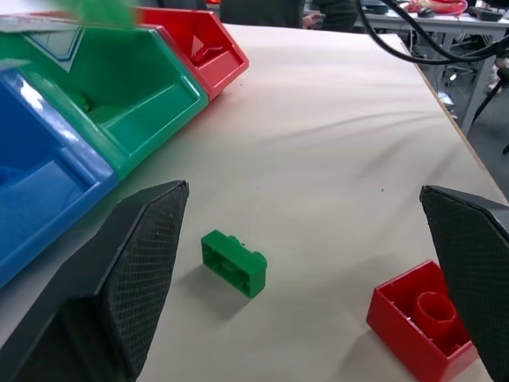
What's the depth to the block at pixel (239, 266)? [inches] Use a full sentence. The block at pixel (239, 266) appears at a camera distance of 5.7 in.
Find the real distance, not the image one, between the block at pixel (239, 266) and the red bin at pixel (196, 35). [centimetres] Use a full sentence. The segment joining the block at pixel (239, 266) and the red bin at pixel (196, 35) has a length of 30.1 cm.
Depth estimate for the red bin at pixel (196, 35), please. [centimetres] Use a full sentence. The red bin at pixel (196, 35) appears at a camera distance of 37.0 cm.
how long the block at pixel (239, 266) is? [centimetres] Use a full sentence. The overall length of the block at pixel (239, 266) works out to 3.4 cm.
